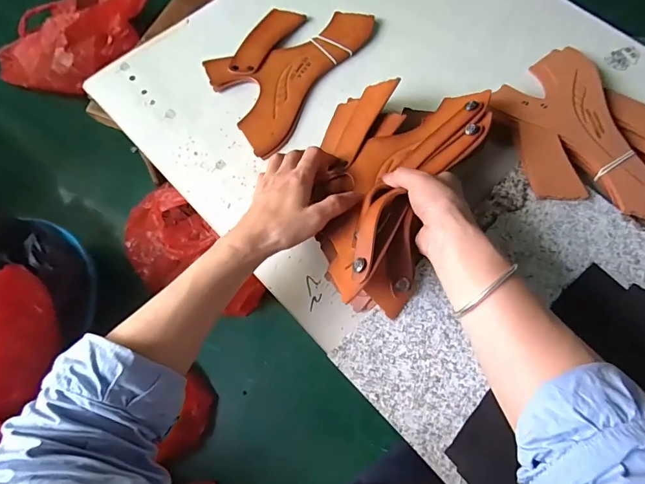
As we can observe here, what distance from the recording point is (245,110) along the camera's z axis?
47.8 centimetres

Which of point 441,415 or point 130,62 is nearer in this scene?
point 441,415

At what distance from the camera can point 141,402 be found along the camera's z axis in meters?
0.300

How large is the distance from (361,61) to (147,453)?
0.456 metres

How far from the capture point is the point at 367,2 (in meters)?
0.519

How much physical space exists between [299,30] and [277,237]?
318 mm

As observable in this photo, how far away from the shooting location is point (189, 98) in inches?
19.60

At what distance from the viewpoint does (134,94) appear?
50.7cm

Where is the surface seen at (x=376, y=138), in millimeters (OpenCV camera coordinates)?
(56, -105, 401)

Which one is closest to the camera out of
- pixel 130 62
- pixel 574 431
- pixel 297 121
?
pixel 574 431

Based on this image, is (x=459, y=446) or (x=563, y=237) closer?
(x=459, y=446)

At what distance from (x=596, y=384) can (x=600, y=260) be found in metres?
0.176

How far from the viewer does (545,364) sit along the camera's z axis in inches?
9.29

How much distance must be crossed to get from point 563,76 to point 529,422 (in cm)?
37.5

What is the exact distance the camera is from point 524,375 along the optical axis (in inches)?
9.59

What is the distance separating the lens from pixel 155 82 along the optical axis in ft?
1.678

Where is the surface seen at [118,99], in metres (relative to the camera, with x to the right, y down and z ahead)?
(-0.243, -0.172, 0.509)

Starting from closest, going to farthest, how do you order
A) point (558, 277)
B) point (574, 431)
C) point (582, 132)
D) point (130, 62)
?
1. point (574, 431)
2. point (558, 277)
3. point (582, 132)
4. point (130, 62)

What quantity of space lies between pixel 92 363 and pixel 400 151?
0.310 metres

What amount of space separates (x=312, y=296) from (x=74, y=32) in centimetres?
153.5

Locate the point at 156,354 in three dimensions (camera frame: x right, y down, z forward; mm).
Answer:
(-125, 85, 318)

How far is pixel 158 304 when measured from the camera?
1.077 ft

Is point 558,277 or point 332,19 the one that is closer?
point 558,277
